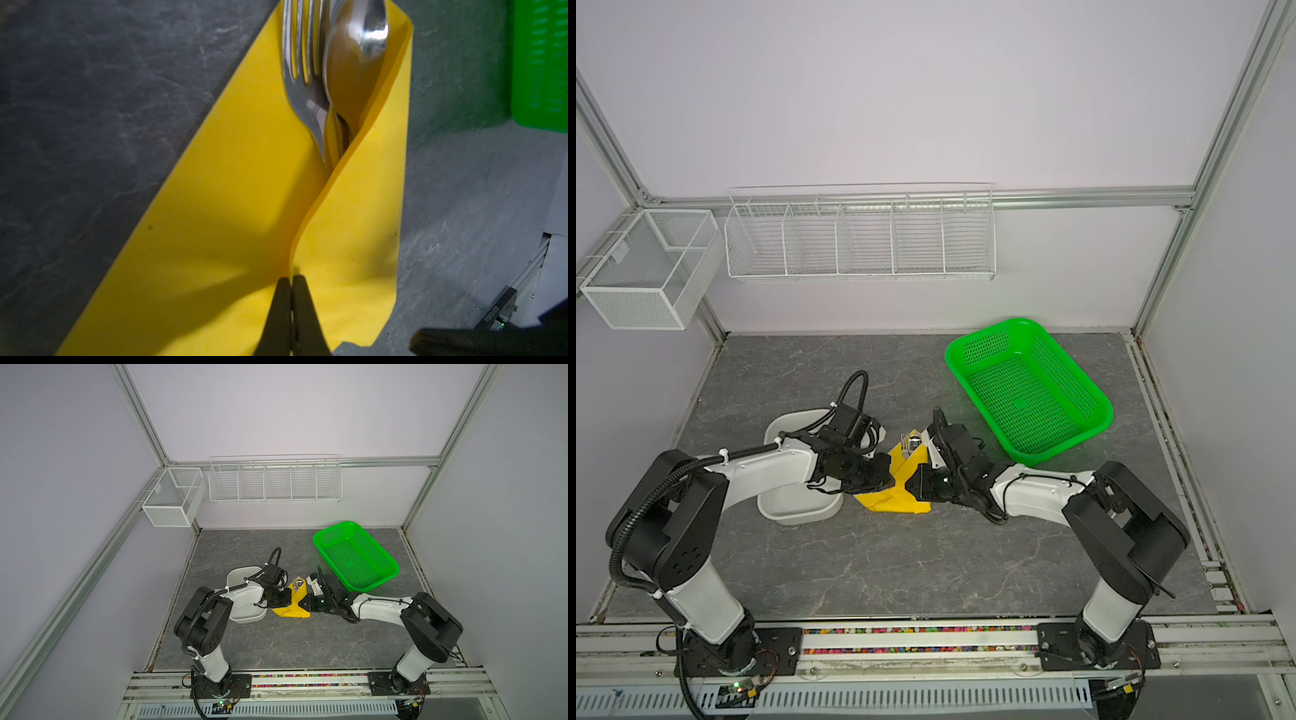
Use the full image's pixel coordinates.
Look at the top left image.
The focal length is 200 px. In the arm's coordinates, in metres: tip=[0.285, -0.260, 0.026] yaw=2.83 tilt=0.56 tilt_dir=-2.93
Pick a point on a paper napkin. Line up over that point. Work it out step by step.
Paper napkin: at (215, 216)
Going straight down, the gripper lands at: (276, 276)
Gap right in the picture ~ -0.027 m
Gap up in the picture ~ 0.036 m
Picture right, in the arm's axes = (cos(yaw), sin(yaw)) = (cos(2.83), sin(2.83)) = (-0.952, 0.307)
Picture up, in the arm's axes = (-sin(yaw), cos(yaw)) = (-0.307, -0.952)
Move = gap right * picture right + gap up * picture up = -0.027 * (-0.952, 0.307) + 0.036 * (-0.307, -0.952) = (0.015, -0.043) m
New position = tip + move = (0.285, -0.260) + (0.015, -0.043) = (0.300, -0.303) m
Distance to move = sqrt(0.015**2 + (-0.043)**2) = 0.046 m
Lined up before moving (within 0.02 m)? 0.046 >= 0.02, so no
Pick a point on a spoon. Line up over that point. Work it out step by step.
Spoon: at (373, 34)
Going straight down, the gripper lands at: (276, 276)
Gap right in the picture ~ 0.037 m
Gap up in the picture ~ 0.107 m
Picture right, in the arm's axes = (cos(yaw), sin(yaw)) = (cos(2.83), sin(2.83)) = (-0.952, 0.307)
Picture up, in the arm's axes = (-sin(yaw), cos(yaw)) = (-0.307, -0.952)
Move = gap right * picture right + gap up * picture up = 0.037 * (-0.952, 0.307) + 0.107 * (-0.307, -0.952) = (-0.068, -0.091) m
New position = tip + move = (0.285, -0.260) + (-0.068, -0.091) = (0.217, -0.351) m
Distance to move = sqrt((-0.068)**2 + (-0.091)**2) = 0.114 m
Lined up before moving (within 0.02 m)? 0.114 >= 0.02, so no
